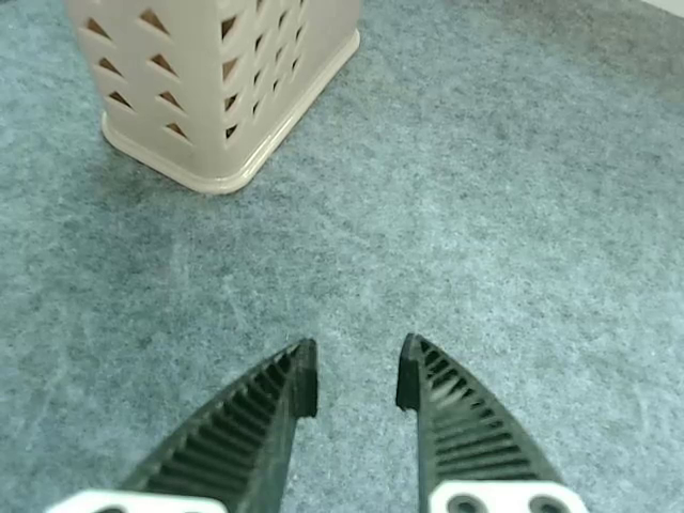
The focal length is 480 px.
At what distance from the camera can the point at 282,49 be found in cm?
19.2

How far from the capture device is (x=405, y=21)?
29.1cm

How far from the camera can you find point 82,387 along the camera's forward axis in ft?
0.541

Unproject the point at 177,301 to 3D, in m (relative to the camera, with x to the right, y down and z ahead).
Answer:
(-0.067, 0.017, 0.184)

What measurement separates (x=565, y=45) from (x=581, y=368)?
0.708 ft

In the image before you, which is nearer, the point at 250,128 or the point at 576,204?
the point at 250,128

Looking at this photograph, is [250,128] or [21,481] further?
[250,128]

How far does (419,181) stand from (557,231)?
7.1 cm

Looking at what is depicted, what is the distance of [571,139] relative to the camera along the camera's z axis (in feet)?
0.880

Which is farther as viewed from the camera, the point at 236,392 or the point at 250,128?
the point at 250,128

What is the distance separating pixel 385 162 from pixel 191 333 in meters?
0.120

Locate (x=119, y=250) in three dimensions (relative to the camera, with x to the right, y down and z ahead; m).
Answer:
(-0.092, -0.003, 0.190)

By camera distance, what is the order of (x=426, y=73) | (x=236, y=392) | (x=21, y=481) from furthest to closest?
(x=426, y=73), (x=21, y=481), (x=236, y=392)

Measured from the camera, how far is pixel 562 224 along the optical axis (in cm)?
23.7

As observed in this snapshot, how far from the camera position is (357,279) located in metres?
0.202

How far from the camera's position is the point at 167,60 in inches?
6.18

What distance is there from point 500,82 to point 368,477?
225 mm

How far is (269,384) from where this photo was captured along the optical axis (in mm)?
108

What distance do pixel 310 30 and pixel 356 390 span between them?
0.494ft

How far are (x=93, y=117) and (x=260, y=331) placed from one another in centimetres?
12.6

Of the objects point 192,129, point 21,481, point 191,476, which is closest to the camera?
point 191,476

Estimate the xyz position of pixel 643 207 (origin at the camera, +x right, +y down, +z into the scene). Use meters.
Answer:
(0.152, -0.026, 0.253)

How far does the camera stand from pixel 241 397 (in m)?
0.101
